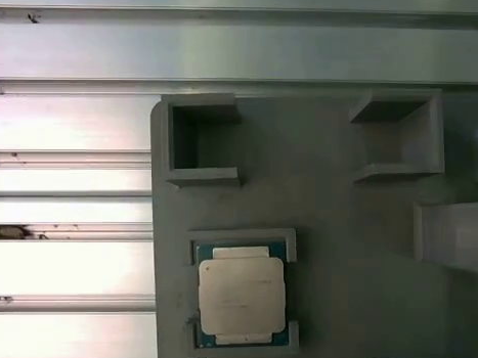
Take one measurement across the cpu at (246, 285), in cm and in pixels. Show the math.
Actual size ≈ 5.4 cm
Edges: (246, 240), (246, 346)
Size in the image = 346 - 240 = 106 px
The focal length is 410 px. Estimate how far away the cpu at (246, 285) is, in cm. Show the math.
Depth = focal length × actual size / size in the image = 410 × 5.4 / 106 = 20.9 cm
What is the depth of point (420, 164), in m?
0.182
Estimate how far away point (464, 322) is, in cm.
22.2
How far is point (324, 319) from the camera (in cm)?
21.9
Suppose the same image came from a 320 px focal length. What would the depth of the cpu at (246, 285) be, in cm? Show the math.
Depth = focal length × actual size / size in the image = 320 × 5.4 / 106 = 16.3 cm
